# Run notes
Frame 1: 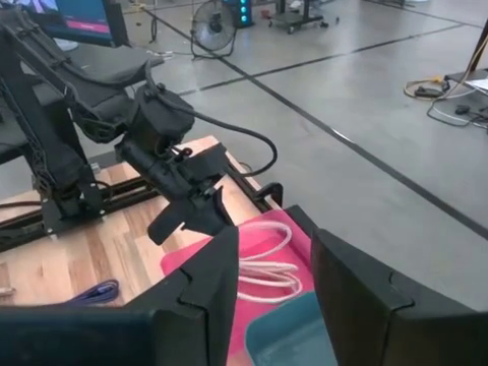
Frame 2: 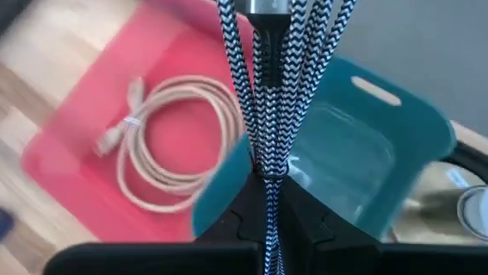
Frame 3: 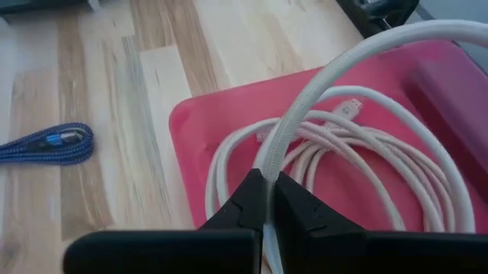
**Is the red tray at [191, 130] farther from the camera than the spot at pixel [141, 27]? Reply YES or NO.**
NO

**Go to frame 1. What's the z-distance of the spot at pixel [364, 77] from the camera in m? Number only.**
3.60

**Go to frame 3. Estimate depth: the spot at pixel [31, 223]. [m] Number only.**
0.20

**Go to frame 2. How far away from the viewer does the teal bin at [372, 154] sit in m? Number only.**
0.30

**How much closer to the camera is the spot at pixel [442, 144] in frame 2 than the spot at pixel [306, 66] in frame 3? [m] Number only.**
0.06

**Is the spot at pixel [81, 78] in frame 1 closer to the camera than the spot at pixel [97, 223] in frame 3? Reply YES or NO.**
NO

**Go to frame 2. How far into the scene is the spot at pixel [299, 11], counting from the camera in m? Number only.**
0.08

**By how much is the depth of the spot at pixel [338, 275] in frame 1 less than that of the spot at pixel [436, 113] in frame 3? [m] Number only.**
0.17

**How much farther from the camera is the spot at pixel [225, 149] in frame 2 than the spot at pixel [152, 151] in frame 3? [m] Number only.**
0.07

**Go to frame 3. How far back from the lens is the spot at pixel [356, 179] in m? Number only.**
0.23

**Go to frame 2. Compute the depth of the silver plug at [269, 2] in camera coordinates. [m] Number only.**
0.08

